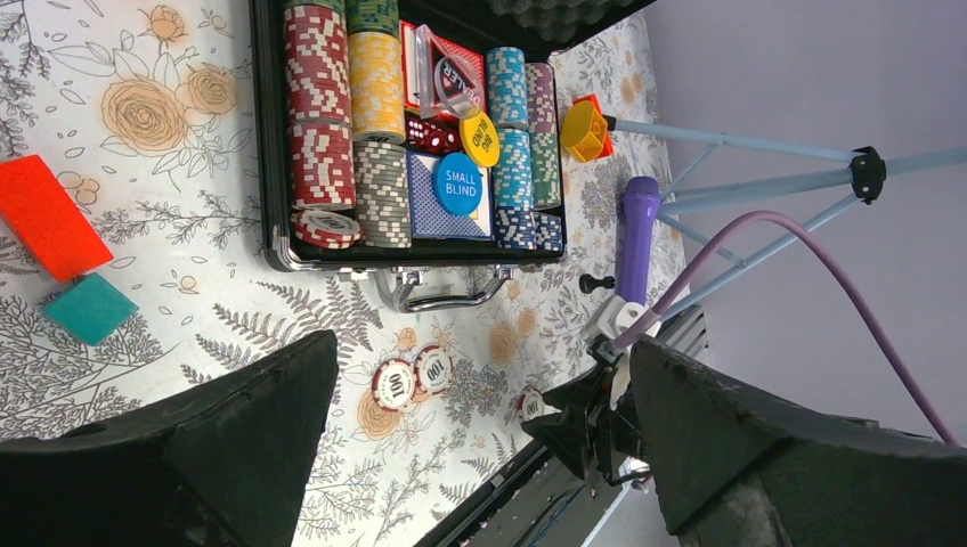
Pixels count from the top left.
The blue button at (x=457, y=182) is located 260 mm from the end effector's fingertips.
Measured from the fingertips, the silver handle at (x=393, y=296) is 229 mm away.
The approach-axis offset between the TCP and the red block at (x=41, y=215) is 80 mm.
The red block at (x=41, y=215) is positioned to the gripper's left.
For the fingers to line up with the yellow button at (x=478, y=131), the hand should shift 4 mm to the left.
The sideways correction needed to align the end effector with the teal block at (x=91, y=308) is 179 mm to the left.
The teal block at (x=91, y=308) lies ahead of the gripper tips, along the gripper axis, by 51 mm.
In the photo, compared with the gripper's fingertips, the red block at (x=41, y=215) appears higher.
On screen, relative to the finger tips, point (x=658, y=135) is higher.
